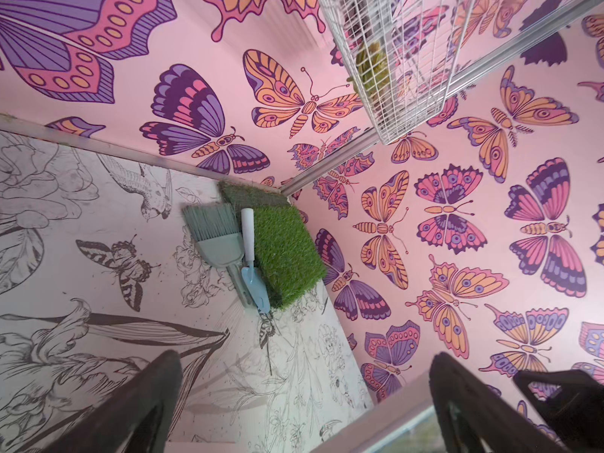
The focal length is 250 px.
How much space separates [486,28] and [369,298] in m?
0.706

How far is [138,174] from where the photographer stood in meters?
0.387

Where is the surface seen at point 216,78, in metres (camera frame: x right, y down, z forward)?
(-0.124, -0.203, 0.371)

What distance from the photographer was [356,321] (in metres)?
0.825

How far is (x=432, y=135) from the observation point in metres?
0.731

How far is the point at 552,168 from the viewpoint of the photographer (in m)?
0.625

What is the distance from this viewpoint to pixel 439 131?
0.723m

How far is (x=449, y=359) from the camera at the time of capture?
8.6 cm

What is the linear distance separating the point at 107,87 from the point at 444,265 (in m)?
0.809

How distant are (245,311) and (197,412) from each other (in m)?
0.162

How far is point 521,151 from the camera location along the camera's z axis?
0.648 meters

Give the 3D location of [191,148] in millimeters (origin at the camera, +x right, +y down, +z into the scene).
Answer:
(-209, -139, 484)

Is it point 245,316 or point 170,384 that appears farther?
point 245,316

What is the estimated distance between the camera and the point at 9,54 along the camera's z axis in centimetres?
24.2

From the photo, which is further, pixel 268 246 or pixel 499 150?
pixel 499 150

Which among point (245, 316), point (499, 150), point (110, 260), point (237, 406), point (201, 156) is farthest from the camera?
point (499, 150)

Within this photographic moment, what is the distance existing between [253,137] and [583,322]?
0.885 metres
